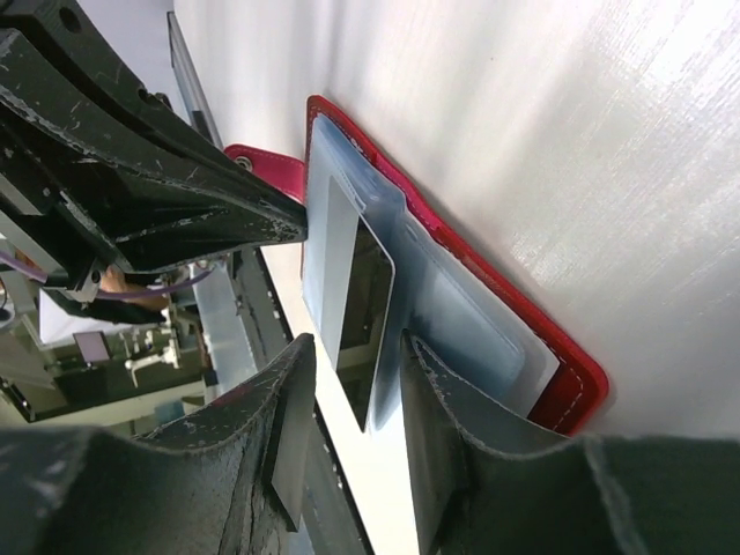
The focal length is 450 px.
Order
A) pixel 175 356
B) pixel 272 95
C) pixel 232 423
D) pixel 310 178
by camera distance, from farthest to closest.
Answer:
pixel 175 356 → pixel 272 95 → pixel 310 178 → pixel 232 423

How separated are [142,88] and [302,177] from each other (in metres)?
0.080

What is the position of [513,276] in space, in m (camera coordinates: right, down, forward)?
(0.035, -0.001, 0.110)

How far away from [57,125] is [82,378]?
4.402 m

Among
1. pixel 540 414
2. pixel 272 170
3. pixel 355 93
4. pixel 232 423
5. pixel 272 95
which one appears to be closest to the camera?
pixel 232 423

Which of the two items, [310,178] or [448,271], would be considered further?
[310,178]

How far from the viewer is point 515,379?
106 mm

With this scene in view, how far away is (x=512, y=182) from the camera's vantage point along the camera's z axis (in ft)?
0.343

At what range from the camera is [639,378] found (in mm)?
84

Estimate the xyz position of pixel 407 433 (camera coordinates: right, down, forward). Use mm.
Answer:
(10, 41, 122)

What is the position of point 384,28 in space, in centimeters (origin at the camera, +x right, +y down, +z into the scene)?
(0.5, -8.0, 14.2)

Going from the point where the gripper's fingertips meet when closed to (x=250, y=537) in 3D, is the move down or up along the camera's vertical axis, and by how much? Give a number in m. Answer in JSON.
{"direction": "down", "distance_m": 0.018}

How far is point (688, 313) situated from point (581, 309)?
22 millimetres

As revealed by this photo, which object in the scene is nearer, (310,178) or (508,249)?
(508,249)

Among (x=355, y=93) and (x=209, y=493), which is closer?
(x=209, y=493)

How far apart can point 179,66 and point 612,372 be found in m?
0.646

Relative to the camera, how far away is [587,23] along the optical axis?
0.266ft

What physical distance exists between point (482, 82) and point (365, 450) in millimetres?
178

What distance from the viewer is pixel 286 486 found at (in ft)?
0.285

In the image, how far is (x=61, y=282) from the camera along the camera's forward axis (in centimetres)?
18.4

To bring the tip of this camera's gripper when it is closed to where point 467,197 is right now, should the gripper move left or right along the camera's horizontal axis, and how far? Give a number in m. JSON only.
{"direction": "right", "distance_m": 0.030}

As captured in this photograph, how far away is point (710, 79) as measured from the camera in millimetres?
66

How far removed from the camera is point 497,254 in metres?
0.114

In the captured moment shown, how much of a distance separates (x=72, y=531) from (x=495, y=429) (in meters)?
0.061

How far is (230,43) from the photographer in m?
0.328

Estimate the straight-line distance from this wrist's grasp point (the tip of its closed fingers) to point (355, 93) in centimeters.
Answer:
9.1

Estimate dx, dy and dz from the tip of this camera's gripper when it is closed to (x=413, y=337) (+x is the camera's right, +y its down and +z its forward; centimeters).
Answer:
(1.7, -0.3, -1.3)
